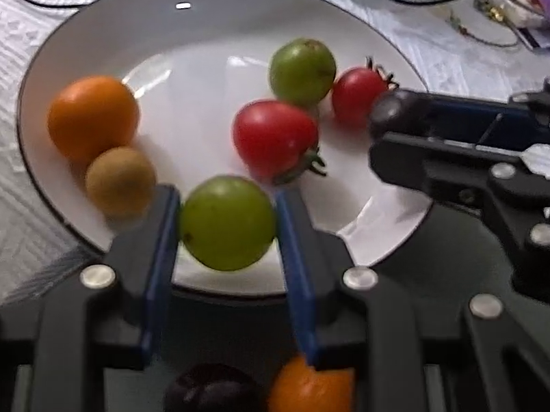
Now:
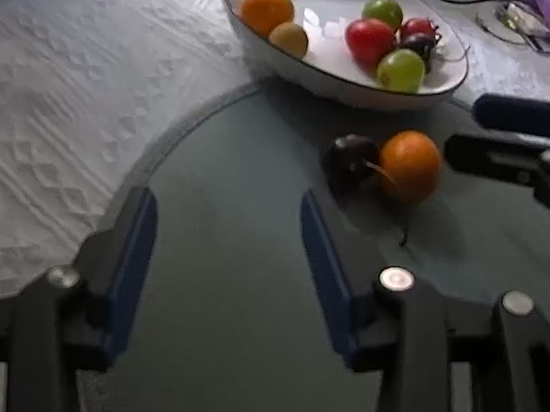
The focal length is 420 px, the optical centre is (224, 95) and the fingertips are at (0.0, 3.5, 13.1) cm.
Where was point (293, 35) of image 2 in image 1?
[116, 177]
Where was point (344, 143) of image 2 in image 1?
[199, 396]
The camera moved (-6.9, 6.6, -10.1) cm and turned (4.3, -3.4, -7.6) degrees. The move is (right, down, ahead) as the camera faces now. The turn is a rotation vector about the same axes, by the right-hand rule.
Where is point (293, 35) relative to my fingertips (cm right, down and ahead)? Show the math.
In image 1: (116, 177)
Lens distortion: small
Without the rotation = (116, 177) rotated by (-4.3, 3.4, 7.6) degrees = (129, 195)
Disparity in x = 129 - 293 = -164 px
Pixels from centre = 129 - 224 = -95 px
Depth = (focal length · move right - pixels from centre · move ahead) / disparity = (420 · (-6.9) - (-95) · (-10.1)) / (-164) = (-2898 - 959.5) / (-164) = -3857.5 / (-164) = 23.5 cm
Right of the camera = (x - centre x) · depth / focal length = (293 - 224) · 23.5 / 420 = 3.9 cm
Down from the camera = (y - centre y) · depth / focal length = (35 - 95) · 23.5 / 420 = -3.4 cm
From the fingertips = (right, down, depth) - fingertips = (3.9, -3.4, 23.5) - (0.0, 3.5, 13.1) = (3.9, -6.9, 10.4) cm
If I closed now, would that point be between the fingertips? no
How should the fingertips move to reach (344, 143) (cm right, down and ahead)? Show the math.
In image 1: (199, 396)
Lens distortion: too large to triangulate
Depth by eye ≈ 18.2 cm
Right of the camera ≈ 5.4 cm
Down from the camera ≈ 2.2 cm
From the fingertips = (right, down, depth) - fingertips = (5.4, 2.2, 18.2) - (0.0, 3.5, 13.1) = (5.4, -1.3, 5.1) cm
If I closed now, would that point be between the fingertips? no
